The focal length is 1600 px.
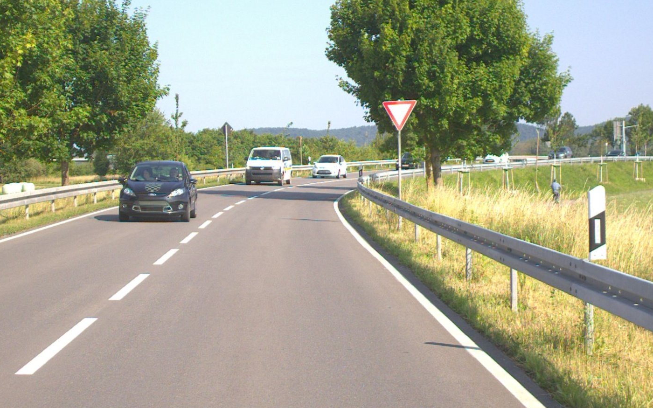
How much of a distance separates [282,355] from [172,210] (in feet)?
87.8

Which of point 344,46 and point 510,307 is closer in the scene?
point 510,307

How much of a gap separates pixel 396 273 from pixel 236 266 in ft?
7.83

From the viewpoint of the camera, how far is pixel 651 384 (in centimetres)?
1077

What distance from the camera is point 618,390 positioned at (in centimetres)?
1047

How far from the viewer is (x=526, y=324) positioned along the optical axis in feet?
47.5

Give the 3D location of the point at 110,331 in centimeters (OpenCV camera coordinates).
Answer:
(-189, 111, 1395)

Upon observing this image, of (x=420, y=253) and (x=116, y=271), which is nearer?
(x=116, y=271)

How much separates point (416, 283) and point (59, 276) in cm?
450

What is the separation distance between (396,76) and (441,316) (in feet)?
136

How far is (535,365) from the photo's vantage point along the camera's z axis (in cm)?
1202

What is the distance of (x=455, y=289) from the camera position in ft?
59.5

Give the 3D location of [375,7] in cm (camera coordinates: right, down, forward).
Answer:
(179, -718, 5859)

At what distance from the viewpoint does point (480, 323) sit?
14989 mm

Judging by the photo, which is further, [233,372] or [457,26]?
[457,26]

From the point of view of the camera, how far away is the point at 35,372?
36.9ft

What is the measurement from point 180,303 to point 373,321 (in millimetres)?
2622

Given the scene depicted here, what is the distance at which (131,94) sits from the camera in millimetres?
58953

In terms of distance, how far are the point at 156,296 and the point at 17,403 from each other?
745 cm

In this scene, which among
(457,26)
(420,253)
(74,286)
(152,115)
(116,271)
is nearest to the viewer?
(74,286)

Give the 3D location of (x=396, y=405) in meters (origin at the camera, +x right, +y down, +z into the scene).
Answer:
(0.43, 1.24, 9.91)

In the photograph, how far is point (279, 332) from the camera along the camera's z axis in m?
14.1

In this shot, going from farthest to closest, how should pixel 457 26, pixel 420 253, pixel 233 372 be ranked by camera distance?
1. pixel 457 26
2. pixel 420 253
3. pixel 233 372
